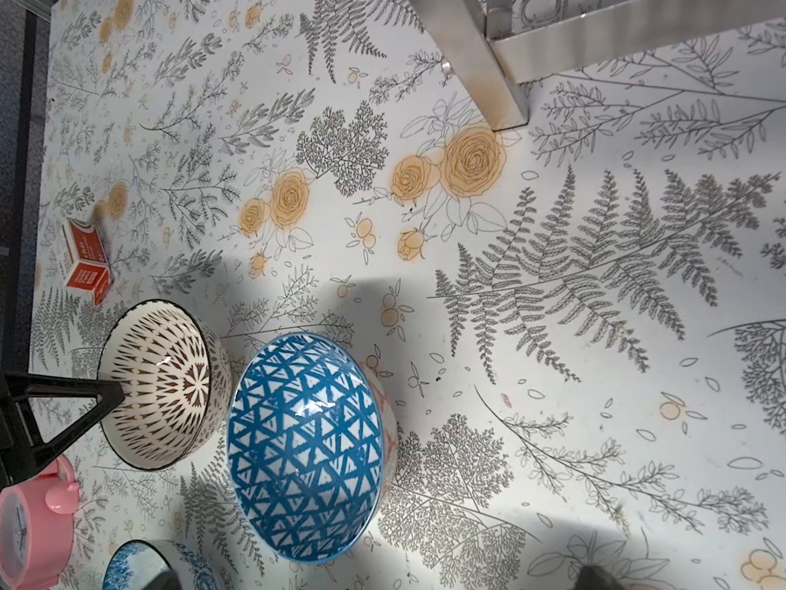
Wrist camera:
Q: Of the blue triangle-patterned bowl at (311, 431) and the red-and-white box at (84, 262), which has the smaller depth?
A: blue triangle-patterned bowl
